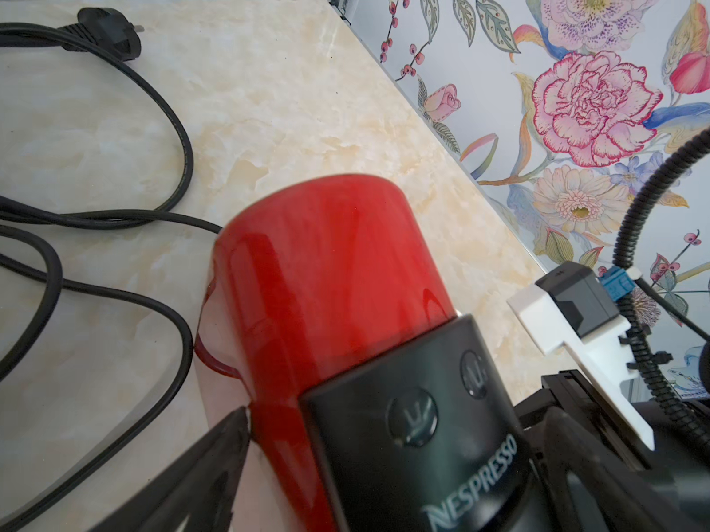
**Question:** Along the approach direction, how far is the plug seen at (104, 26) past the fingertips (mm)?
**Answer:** About 243 mm.

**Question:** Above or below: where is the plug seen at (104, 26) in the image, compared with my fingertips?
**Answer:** The plug seen at (104, 26) appears above the fingertips in the image.

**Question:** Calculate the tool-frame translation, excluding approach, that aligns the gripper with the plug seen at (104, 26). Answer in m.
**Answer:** It's 0.245 m left and 0.138 m up in the gripper's frame.

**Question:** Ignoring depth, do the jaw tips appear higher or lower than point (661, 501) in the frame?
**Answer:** The jaw tips are higher in the frame.

